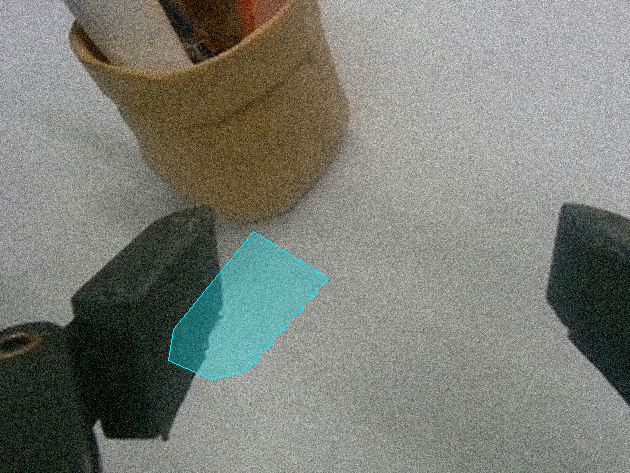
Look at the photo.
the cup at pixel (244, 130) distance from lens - 15.2 centimetres
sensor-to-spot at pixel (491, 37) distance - 23.5 centimetres
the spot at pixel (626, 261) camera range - 7.4 centimetres
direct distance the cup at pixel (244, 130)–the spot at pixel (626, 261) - 11.5 centimetres
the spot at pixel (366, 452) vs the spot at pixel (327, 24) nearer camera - the spot at pixel (366, 452)
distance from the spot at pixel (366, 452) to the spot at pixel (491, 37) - 20.8 centimetres
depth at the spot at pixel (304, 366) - 15.8 centimetres
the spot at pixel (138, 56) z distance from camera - 14.7 centimetres
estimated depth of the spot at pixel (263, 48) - 13.7 centimetres
